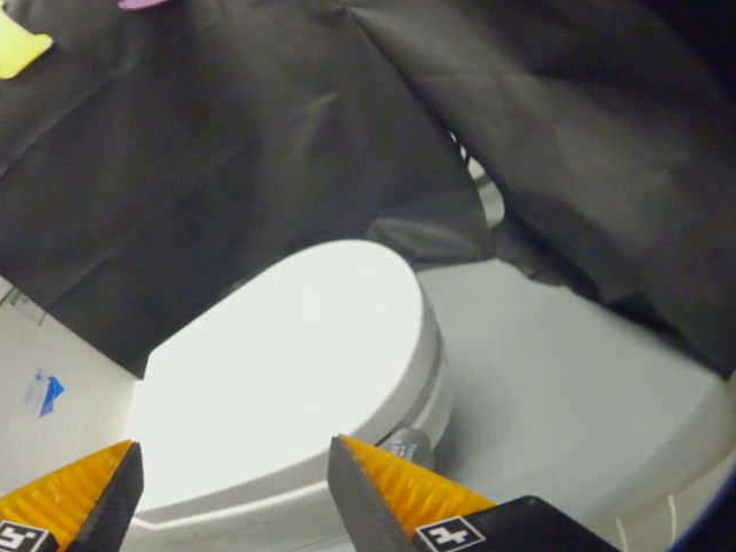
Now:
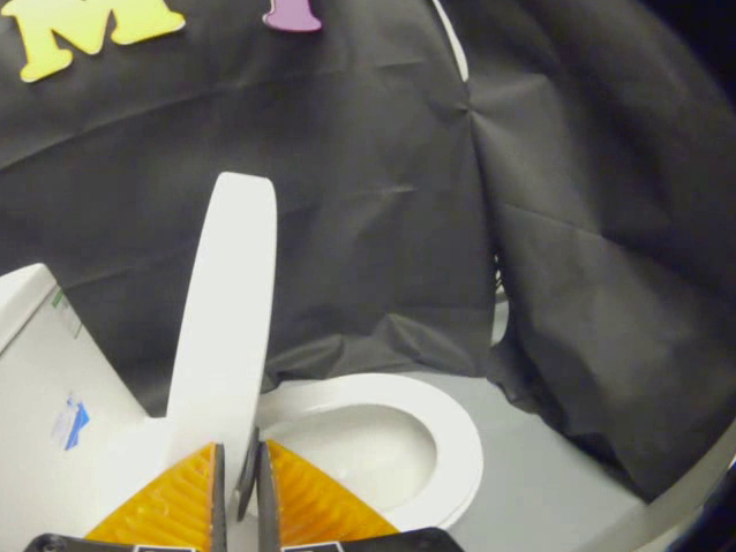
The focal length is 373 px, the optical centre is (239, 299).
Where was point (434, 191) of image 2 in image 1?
[359, 93]
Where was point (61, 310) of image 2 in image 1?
[21, 306]
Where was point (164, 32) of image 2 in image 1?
[39, 54]
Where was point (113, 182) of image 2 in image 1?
[60, 189]
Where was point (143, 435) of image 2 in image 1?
[130, 394]
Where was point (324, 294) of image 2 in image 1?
[300, 222]
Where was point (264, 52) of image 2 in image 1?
[137, 33]
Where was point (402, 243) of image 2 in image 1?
[355, 153]
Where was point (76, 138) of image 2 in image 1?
[13, 165]
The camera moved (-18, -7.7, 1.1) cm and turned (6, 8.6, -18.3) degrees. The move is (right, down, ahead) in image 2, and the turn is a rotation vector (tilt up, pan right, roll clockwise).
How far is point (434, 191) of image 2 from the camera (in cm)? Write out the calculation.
Match in image 1: (359, 93)
Lens distortion: too large to triangulate
Depth by eye ~ 85.9 cm
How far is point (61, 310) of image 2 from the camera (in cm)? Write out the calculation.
Match in image 1: (21, 306)
Lens distortion: too large to triangulate
Depth by eye ~ 46.7 cm
